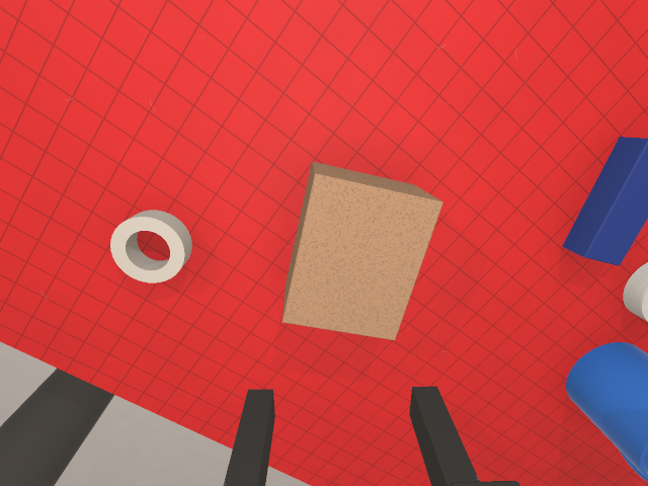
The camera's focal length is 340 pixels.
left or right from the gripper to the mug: right
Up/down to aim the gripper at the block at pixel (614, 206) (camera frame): up
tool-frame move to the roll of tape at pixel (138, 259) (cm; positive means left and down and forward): (+15, -2, +13)
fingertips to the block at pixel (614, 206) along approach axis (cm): 13
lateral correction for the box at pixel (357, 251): right
